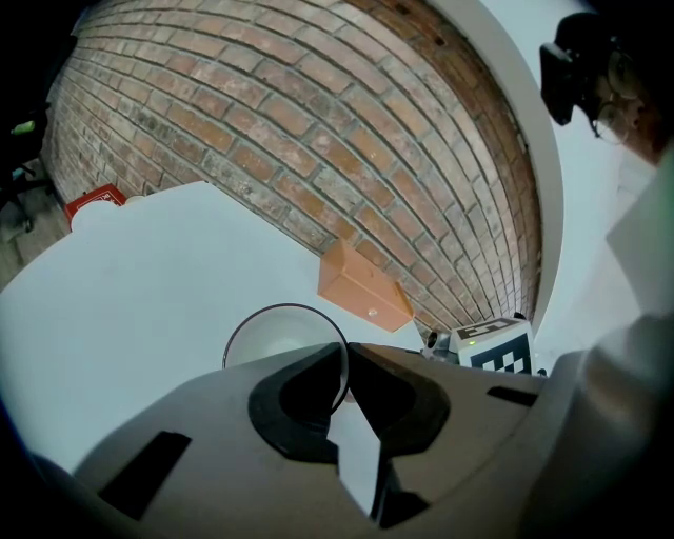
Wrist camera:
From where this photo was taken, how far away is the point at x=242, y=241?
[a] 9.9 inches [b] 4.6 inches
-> a
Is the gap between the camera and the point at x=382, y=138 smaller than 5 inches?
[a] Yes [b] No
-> b
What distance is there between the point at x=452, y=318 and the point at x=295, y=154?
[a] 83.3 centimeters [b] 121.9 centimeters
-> a
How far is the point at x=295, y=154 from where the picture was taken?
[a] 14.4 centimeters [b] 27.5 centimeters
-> b
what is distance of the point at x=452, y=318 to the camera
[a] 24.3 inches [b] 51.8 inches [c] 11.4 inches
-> a
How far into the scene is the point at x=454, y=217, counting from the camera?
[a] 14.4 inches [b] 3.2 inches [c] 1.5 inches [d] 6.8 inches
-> a
